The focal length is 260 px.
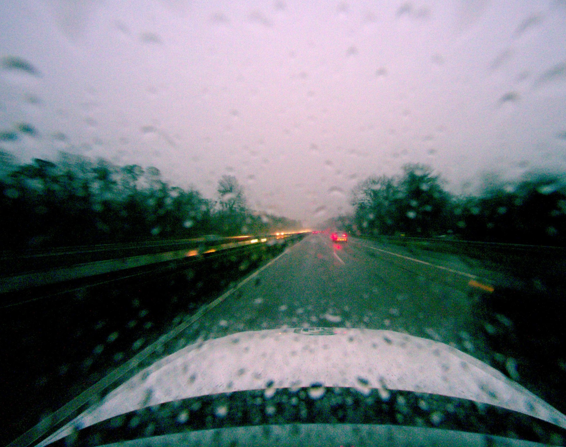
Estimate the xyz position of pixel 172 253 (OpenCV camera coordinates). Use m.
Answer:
(-2.93, 0.81, 7.37)

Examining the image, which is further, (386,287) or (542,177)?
(542,177)

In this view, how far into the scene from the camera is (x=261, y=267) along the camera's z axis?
427 inches

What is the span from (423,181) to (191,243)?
5825 centimetres

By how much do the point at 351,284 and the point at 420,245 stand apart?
19706 mm

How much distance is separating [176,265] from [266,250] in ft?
36.6

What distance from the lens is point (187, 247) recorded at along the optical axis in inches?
308

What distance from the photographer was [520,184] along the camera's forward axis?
19.6 m

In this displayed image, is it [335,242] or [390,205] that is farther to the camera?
[390,205]

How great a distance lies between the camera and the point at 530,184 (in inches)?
769

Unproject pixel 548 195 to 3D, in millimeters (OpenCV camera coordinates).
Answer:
(19559, -2033, 17056)

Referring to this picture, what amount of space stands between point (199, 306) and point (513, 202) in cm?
2740

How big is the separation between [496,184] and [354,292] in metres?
26.0

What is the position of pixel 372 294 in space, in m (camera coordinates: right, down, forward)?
(2.22, 1.73, 6.12)

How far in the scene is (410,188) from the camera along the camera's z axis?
185 feet

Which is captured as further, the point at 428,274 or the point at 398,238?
the point at 398,238

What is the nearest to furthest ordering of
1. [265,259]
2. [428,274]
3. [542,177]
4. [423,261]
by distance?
[428,274] → [423,261] → [265,259] → [542,177]

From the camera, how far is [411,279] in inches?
297

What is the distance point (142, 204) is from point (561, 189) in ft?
210

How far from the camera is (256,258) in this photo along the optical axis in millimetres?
13801

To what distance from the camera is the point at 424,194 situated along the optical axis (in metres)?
55.4

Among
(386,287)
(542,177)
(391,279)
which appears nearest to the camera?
(386,287)

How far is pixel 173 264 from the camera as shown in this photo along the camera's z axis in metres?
6.49
